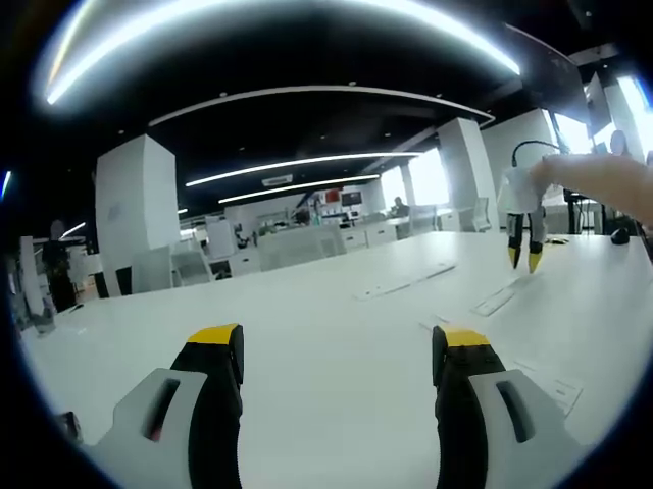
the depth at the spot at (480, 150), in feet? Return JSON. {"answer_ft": 10.7}
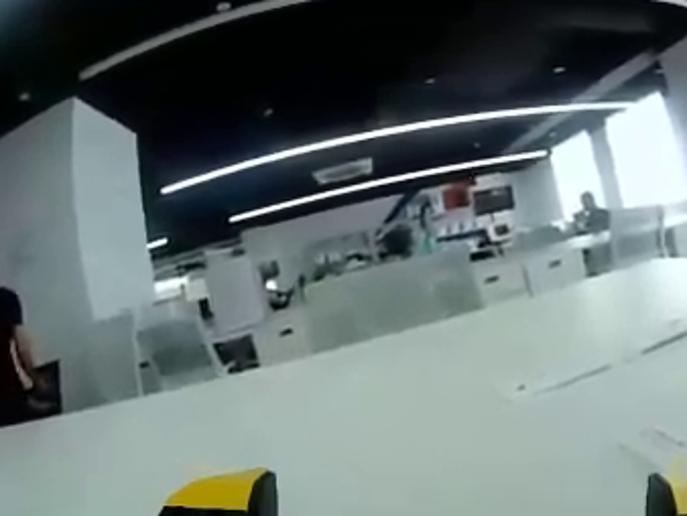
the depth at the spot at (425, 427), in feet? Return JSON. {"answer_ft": 1.4}
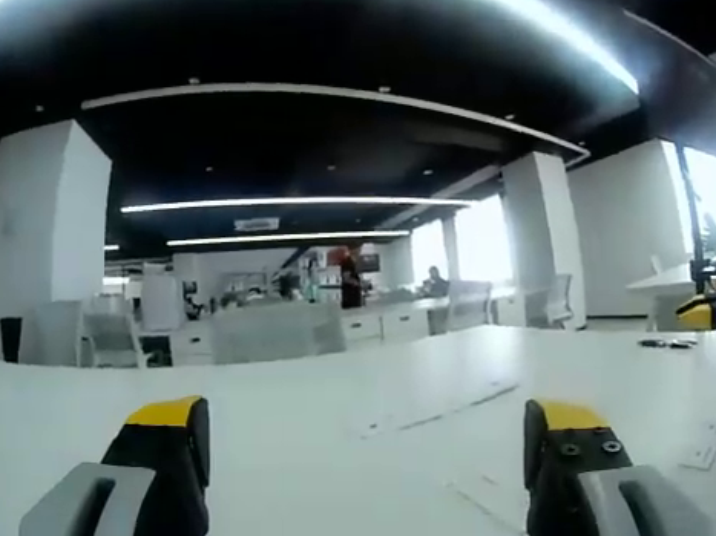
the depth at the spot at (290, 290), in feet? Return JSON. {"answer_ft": 15.3}
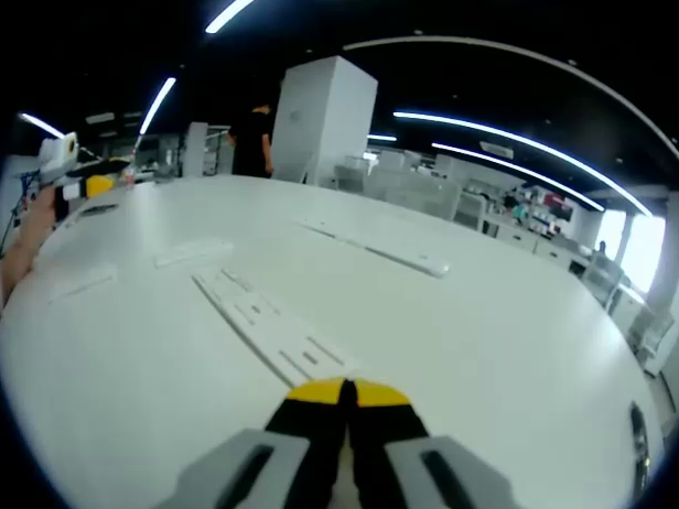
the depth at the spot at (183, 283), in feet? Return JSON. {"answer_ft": 0.6}
